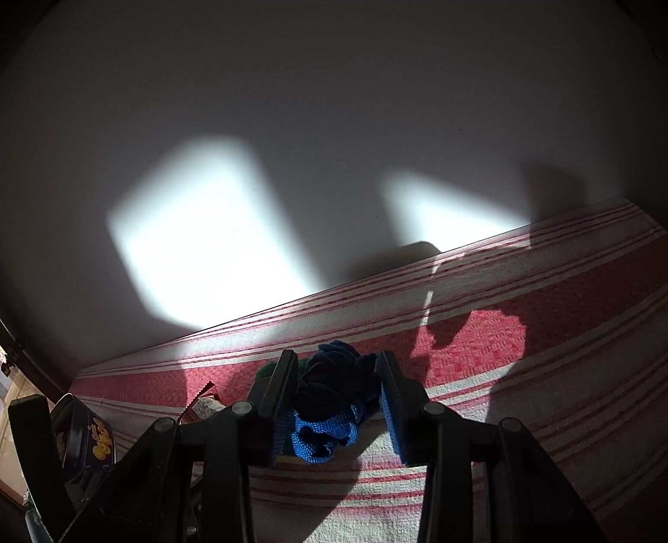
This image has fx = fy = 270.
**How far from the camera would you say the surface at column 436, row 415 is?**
0.068 metres.

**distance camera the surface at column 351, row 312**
0.264 metres.

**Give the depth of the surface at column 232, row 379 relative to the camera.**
0.248 metres.

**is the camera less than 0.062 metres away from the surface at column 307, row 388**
No.

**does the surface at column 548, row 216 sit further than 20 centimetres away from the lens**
Yes.

